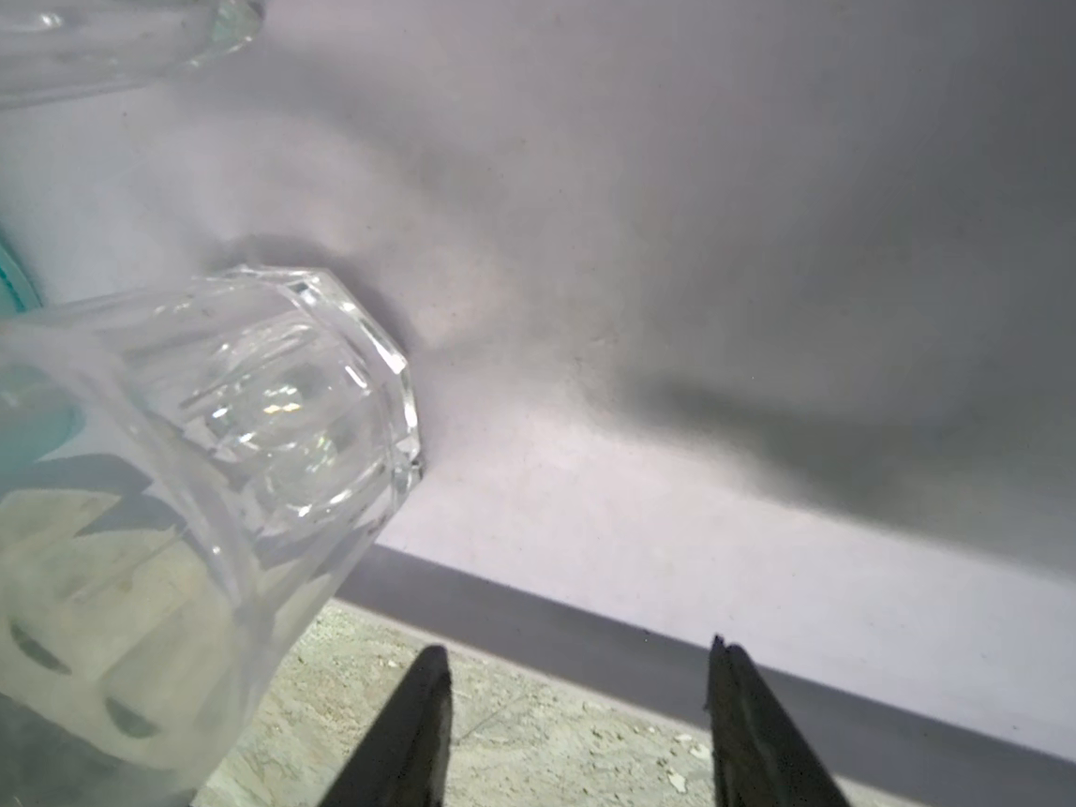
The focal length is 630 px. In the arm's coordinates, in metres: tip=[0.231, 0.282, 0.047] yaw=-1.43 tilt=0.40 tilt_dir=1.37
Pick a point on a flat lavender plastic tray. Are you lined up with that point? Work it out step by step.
Flat lavender plastic tray: pixel (919, 105)
Where the gripper would land: (639, 520)
Offset right in the picture ~ 0.038 m
Offset up in the picture ~ 0.075 m
Picture right, in the arm's axes = (cos(yaw), sin(yaw)) = (cos(-1.43), sin(-1.43)) = (0.140, -0.990)
Picture up, in the arm's axes = (-sin(yaw), cos(yaw)) = (0.990, 0.140)
Move = offset right * picture right + offset up * picture up = 0.038 * (0.140, -0.990) + 0.075 * (0.990, 0.140) = (0.080, -0.027) m
New position = tip + move = (0.231, 0.282) + (0.080, -0.027) = (0.311, 0.255) m
Distance to move = sqrt(0.080**2 + (-0.027)**2) = 0.084 m
Lined up (within 0.02 m)? 0.084 >= 0.02, so no
